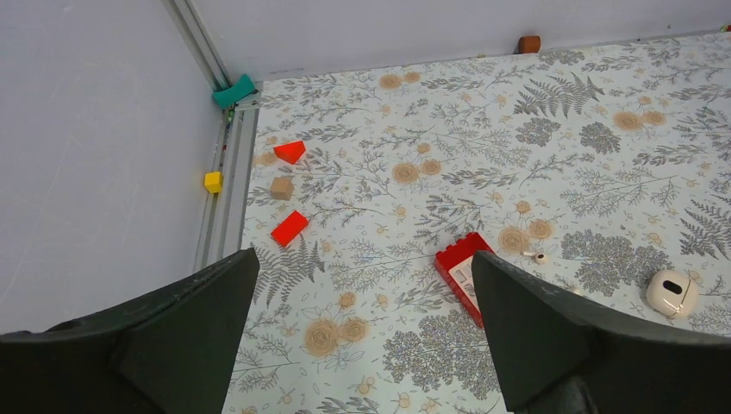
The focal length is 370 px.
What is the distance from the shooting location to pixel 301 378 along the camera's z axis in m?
0.434

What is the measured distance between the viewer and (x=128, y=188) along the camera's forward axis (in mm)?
439

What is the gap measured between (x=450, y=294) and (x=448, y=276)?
0.026 m

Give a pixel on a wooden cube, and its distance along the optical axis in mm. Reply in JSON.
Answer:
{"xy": [281, 187], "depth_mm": 566}

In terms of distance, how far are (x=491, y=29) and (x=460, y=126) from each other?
0.674ft

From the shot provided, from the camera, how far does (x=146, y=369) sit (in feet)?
0.249

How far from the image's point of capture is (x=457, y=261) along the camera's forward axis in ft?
1.572

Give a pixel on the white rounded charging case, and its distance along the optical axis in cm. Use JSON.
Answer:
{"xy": [671, 291], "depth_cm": 41.9}

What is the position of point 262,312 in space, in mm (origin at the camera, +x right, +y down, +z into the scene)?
(-135, 131, 478)

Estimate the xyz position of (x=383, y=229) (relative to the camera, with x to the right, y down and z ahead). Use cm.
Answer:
(2.2, 2.6, 52.0)

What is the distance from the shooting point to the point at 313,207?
21.60 inches

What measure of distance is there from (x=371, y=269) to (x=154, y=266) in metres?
0.280

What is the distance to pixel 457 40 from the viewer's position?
667 millimetres

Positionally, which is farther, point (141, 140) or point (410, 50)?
point (410, 50)

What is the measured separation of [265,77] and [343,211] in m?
0.346

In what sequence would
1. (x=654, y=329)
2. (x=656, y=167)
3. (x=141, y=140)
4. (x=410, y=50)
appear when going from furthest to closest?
(x=410, y=50) > (x=656, y=167) > (x=141, y=140) > (x=654, y=329)

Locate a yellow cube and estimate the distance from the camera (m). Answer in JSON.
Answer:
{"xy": [212, 181], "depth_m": 0.605}

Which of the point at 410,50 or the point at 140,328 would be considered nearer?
the point at 140,328

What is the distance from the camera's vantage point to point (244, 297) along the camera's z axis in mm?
134

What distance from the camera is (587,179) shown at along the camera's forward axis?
0.528 metres
